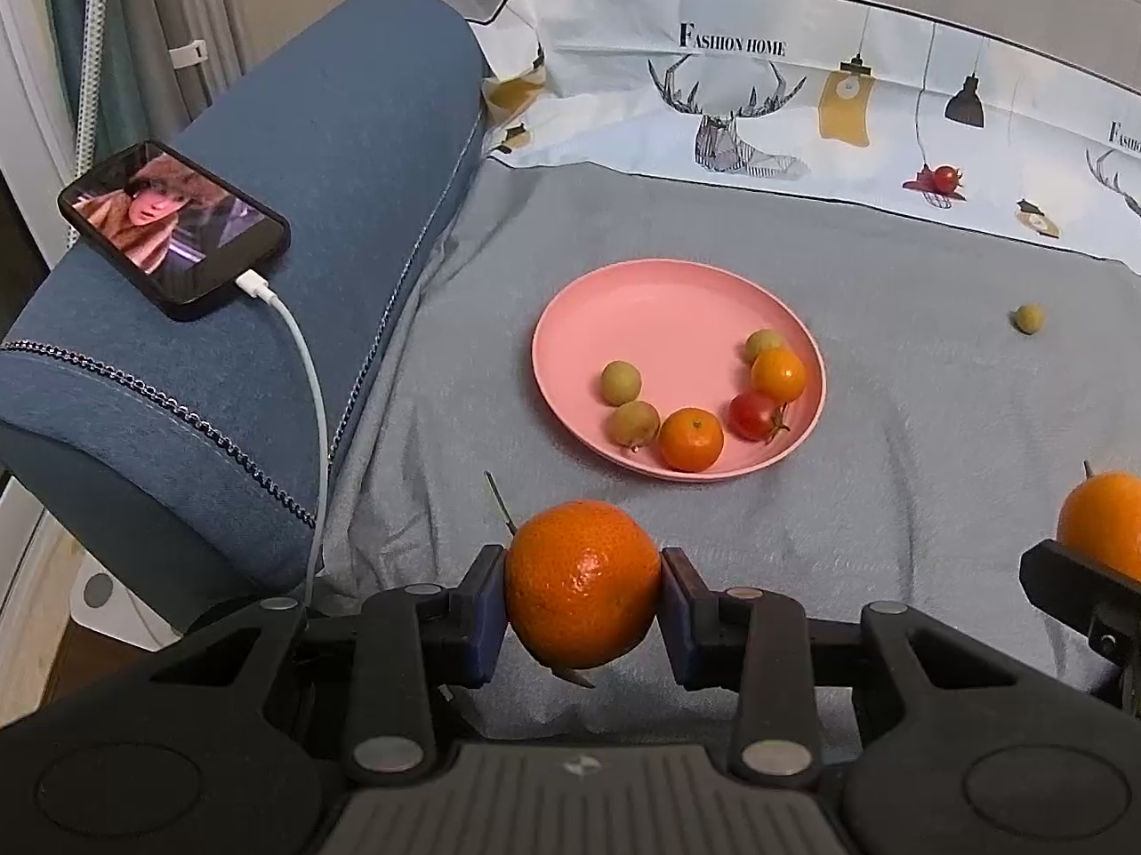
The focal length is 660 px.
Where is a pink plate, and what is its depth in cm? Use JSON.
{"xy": [680, 319], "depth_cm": 49.0}
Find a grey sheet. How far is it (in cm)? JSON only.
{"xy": [957, 431], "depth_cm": 43.6}
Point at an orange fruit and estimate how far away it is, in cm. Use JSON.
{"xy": [582, 568], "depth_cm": 13.0}
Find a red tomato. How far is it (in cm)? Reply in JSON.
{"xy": [754, 415], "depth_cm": 41.6}
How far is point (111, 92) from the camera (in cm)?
61.9
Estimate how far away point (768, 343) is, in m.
0.46
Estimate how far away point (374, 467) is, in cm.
39.0
